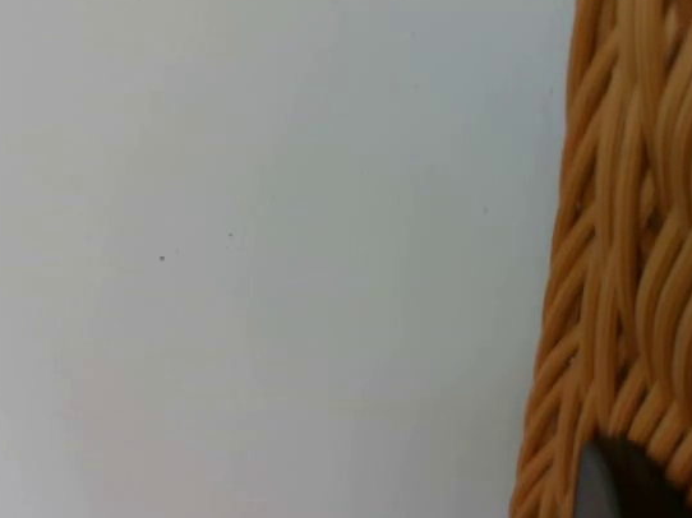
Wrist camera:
what's the real distance point column 264, row 442 to point column 470, row 361
Measure in centimetres. Leave out the unit.
7.9
what's the real distance point column 550, row 100 to point column 253, row 514
Measure in centimetres. Leave out the unit.
17.4
what's the real distance point column 139, row 405 to point column 135, row 199
Measure in centimetres. Leave out the unit.
6.1
